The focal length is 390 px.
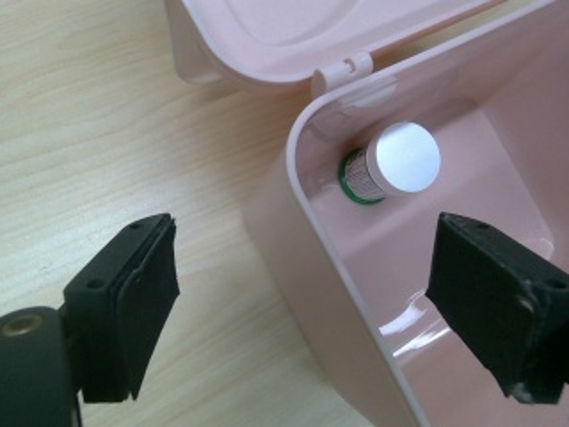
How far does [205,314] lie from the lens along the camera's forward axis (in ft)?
0.758

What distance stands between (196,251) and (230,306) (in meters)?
0.040

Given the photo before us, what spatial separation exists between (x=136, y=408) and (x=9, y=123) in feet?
0.593

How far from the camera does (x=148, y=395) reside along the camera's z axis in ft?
0.709

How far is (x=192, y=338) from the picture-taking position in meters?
0.227

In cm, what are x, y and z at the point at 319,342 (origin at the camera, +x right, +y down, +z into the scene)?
(1.9, 7.1, 21.2)

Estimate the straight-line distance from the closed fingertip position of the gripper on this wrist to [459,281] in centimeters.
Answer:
4.3

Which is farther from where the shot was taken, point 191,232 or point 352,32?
point 191,232

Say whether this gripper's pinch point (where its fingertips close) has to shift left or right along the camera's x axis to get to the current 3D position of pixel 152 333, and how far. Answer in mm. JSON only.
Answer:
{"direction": "left", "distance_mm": 33}

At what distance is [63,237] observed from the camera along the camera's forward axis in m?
0.215

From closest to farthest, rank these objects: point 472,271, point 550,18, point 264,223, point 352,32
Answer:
point 472,271
point 352,32
point 264,223
point 550,18

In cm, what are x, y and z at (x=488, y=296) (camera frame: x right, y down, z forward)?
(4.2, 1.7, 8.1)

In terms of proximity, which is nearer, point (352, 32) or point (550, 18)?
point (352, 32)

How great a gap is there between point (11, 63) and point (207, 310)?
0.190m

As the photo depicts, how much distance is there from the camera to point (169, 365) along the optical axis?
8.71 inches

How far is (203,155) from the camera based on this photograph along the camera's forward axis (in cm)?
24.4

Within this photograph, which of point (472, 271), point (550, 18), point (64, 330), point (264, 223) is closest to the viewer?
point (64, 330)

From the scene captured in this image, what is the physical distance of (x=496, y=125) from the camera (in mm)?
299

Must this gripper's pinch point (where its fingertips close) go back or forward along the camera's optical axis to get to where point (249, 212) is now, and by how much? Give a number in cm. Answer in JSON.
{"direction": "forward", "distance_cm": 11.2}

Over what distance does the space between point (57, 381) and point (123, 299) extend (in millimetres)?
19

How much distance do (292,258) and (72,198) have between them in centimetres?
14.0

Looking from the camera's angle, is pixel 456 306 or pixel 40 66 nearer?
pixel 456 306

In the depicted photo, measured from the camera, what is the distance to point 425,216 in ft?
0.911

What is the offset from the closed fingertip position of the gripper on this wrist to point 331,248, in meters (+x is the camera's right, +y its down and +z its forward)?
(0.010, 0.004, 0.009)

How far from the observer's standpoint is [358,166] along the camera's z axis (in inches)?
9.37

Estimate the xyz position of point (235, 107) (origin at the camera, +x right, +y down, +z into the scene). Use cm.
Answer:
(-3.3, -7.0, 25.5)
